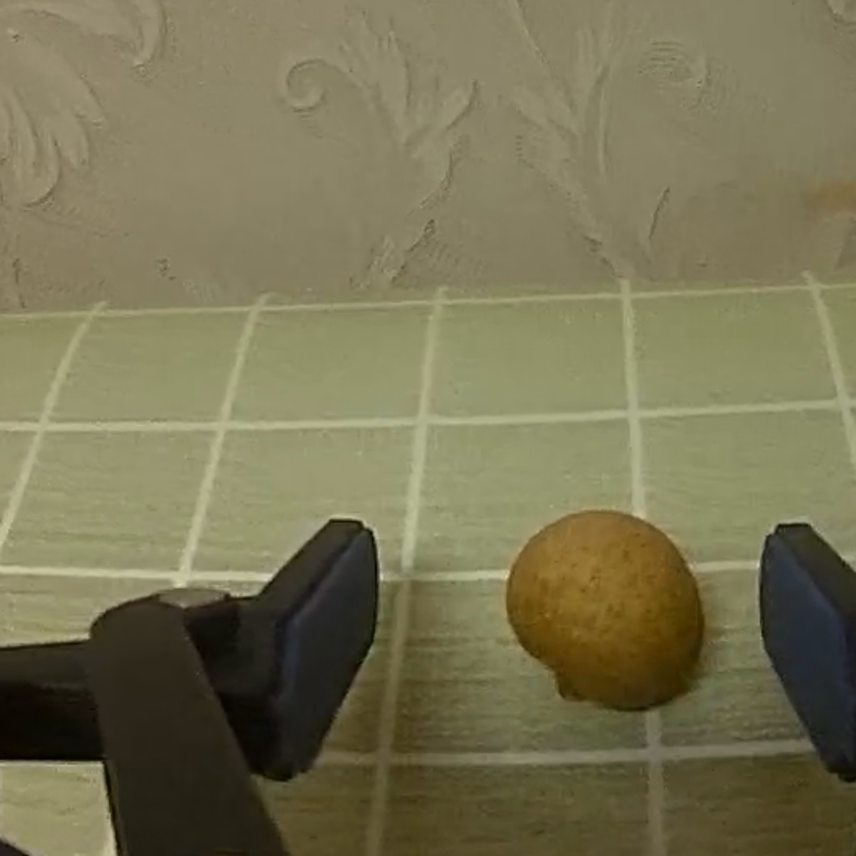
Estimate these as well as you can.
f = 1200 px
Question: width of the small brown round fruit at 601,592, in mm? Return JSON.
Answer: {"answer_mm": 23}

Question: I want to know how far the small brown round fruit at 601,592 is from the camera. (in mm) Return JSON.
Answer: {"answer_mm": 152}

